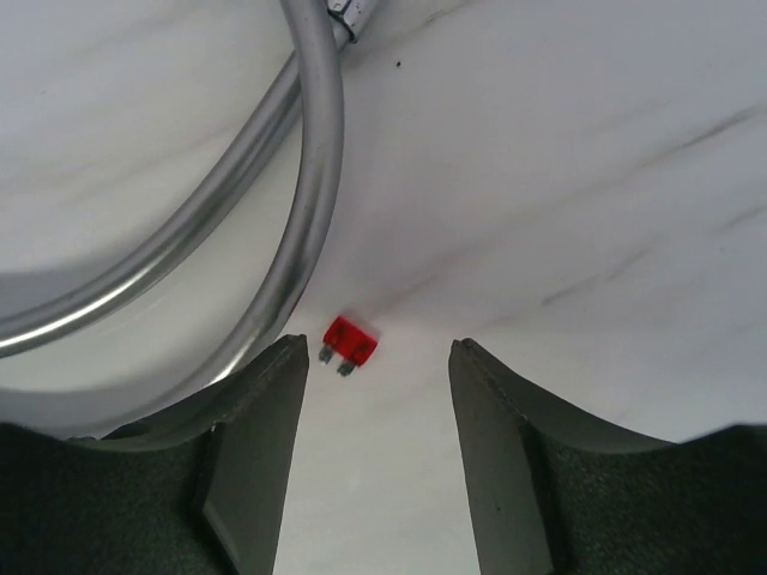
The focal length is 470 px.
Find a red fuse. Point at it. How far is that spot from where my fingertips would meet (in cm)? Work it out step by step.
Where the fingertips would meet: at (369, 347), depth ≈ 14.9 cm
Red fuse: at (344, 340), depth ≈ 17.7 cm
Ahead = object depth − fingertip depth = 17.7 − 14.9 = 2.8 cm
Right of the fingertips ≈ -1.0 cm
Down from the fingertips ≈ 0.1 cm
Straight-line distance = √(ahead² + right² + down²) = √(2.8² + (-1.0)² + 0.1²) = 3.0 cm
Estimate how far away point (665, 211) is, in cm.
17.8
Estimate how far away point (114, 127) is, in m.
0.180
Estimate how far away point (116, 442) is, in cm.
6.5
